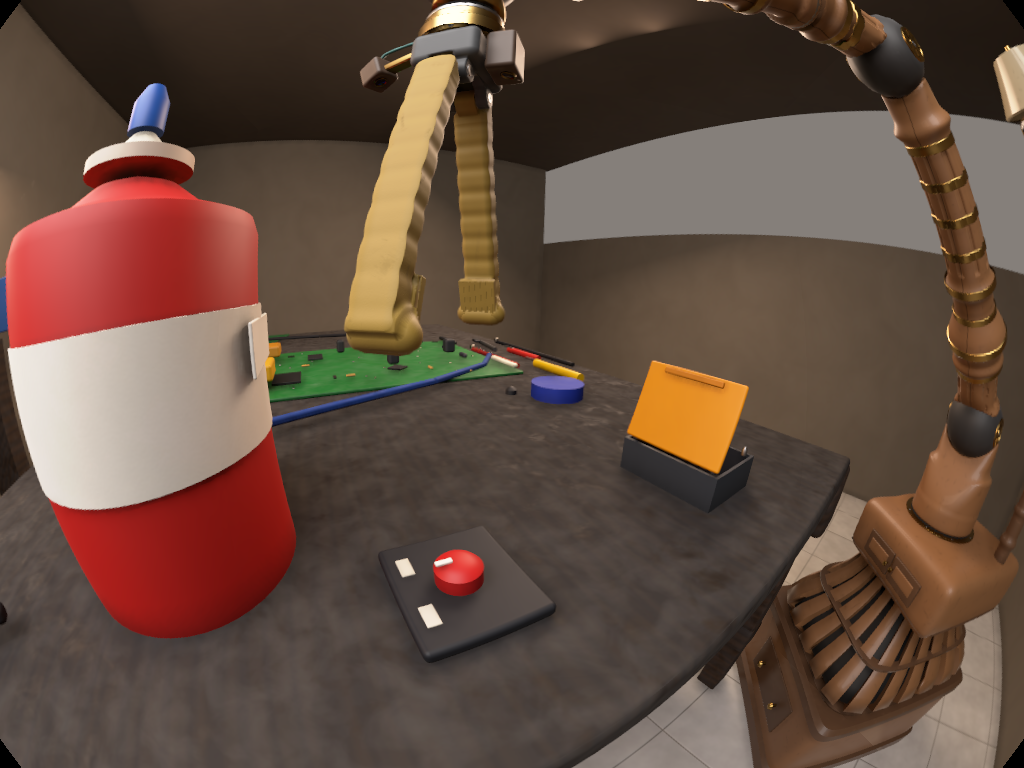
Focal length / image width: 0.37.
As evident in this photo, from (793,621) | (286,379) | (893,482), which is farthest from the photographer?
(893,482)

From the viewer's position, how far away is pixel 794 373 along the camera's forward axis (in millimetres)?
2046

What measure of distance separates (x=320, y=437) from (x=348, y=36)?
2182 millimetres

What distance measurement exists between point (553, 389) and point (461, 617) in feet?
2.25

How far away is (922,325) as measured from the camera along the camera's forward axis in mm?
1209

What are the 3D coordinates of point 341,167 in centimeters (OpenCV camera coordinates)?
(-164.0, -208.2, 293.9)

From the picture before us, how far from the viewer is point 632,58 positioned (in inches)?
61.10

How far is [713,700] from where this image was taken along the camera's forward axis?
0.71m

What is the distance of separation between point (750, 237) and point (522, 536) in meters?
2.74

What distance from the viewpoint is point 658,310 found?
3034 millimetres

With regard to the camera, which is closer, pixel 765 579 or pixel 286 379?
pixel 765 579

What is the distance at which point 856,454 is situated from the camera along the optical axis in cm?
165.9

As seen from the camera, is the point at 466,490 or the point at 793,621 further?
the point at 793,621

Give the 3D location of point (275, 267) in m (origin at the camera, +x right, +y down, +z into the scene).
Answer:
(-2.190, -1.079, 2.886)

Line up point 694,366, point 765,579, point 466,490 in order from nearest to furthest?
point 765,579 → point 466,490 → point 694,366

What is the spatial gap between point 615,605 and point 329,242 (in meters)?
3.68

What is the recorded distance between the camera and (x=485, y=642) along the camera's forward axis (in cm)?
26.3

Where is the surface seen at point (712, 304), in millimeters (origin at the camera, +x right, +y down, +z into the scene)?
(1544, -612, 2566)

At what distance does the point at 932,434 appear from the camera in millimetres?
1181

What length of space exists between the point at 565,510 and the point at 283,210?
363.9cm

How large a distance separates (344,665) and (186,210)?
0.37 m

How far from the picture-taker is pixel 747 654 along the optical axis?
764mm

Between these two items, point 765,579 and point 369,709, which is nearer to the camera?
point 369,709
